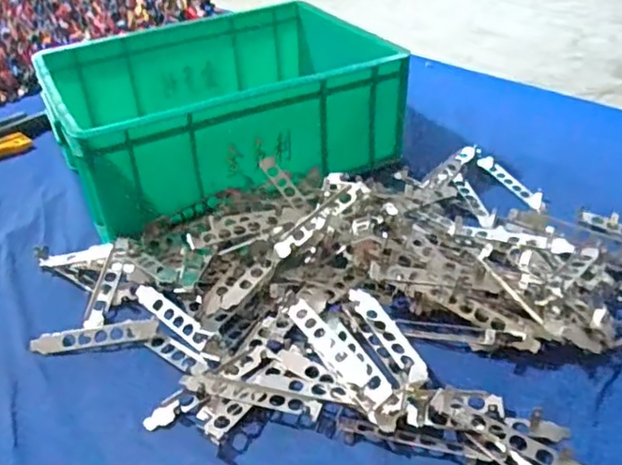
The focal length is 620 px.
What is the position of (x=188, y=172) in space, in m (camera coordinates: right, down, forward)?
(-0.137, -0.067, 0.692)

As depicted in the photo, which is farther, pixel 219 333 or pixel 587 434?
pixel 219 333

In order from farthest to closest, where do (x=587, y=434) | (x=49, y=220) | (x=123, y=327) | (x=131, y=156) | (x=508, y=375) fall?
(x=49, y=220) > (x=131, y=156) > (x=123, y=327) > (x=508, y=375) > (x=587, y=434)

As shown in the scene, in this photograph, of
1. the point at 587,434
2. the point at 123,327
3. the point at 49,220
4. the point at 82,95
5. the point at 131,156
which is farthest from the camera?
the point at 82,95

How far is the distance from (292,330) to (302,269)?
8.3cm

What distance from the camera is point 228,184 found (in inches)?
28.61

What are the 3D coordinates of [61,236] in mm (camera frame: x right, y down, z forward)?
(-294, 5, 723)

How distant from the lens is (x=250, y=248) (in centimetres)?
63.2

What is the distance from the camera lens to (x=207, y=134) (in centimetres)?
68.2

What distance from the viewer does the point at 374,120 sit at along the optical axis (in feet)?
2.58

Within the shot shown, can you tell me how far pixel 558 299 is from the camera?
1.791ft

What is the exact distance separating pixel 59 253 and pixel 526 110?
0.69m

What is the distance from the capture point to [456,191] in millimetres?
740

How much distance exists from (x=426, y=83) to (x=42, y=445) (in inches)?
30.79

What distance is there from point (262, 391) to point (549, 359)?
0.24 meters

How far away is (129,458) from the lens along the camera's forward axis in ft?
1.54

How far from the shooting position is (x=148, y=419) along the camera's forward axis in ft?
1.61

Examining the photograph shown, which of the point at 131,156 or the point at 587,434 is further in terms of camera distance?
the point at 131,156

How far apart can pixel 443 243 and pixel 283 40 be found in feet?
1.55

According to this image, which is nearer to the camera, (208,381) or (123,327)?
(208,381)

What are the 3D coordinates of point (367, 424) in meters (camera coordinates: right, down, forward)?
(0.043, 0.146, 0.472)

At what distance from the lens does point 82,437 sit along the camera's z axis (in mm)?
485

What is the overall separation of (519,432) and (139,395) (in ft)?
1.00
